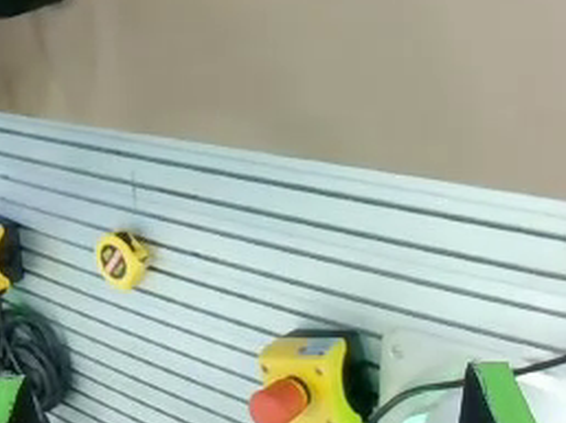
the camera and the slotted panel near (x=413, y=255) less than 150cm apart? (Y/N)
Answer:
Y
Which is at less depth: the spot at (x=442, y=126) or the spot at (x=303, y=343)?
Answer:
the spot at (x=442, y=126)
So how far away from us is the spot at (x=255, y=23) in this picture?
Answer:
48.4cm
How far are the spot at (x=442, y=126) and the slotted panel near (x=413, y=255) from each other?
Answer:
21.3cm
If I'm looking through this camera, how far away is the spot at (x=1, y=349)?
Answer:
100.7cm
